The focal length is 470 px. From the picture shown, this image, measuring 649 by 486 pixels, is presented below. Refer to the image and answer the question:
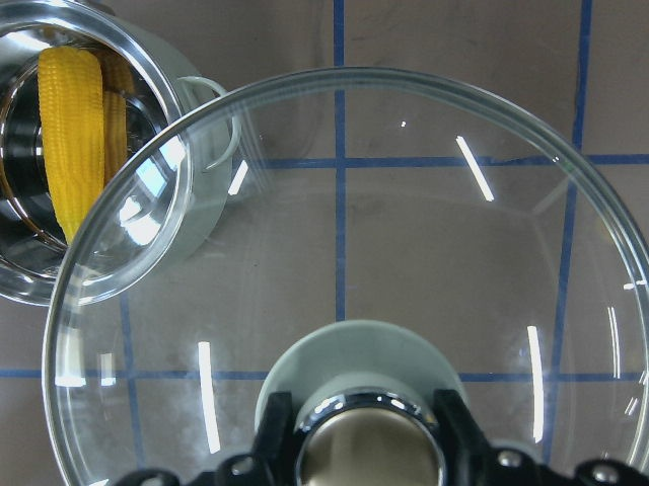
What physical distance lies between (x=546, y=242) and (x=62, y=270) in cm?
44.6

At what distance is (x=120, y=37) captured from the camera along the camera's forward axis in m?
0.341

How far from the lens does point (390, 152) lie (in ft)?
1.562

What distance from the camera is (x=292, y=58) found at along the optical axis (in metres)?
0.462

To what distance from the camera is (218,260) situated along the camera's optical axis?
46.8 centimetres

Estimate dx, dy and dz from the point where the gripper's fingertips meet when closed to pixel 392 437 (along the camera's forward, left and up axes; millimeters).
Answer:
(-35, -6, 7)

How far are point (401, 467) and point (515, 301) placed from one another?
1.370 ft

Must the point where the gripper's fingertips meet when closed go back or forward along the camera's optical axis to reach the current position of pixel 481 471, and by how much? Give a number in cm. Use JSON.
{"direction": "back", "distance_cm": 4.9}

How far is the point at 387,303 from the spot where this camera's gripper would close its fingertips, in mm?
351

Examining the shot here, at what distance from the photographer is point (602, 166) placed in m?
0.470

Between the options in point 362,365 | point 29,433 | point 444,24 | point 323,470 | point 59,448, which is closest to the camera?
point 323,470

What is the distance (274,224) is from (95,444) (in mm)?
305

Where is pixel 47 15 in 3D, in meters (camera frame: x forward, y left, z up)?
(0.342, 0.209, 0.165)

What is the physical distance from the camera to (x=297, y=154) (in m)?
0.481

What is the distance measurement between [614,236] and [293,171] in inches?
13.56

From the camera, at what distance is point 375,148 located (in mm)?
476

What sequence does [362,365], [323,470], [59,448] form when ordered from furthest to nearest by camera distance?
[59,448] → [362,365] → [323,470]

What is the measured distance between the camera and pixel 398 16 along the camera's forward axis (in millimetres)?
452

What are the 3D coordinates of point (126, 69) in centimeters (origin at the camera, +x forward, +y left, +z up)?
(42.4, 18.5, 15.5)

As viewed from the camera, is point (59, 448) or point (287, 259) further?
point (287, 259)

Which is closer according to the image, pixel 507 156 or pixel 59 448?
pixel 59 448

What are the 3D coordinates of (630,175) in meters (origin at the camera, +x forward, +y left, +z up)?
(0.470, -0.302, 0.065)

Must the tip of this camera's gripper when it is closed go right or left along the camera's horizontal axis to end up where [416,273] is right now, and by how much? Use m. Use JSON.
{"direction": "right", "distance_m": 0.080}

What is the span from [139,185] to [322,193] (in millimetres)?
303

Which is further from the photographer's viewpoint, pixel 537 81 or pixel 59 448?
pixel 537 81

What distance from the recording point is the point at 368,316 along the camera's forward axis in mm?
510

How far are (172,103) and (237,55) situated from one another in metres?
0.146
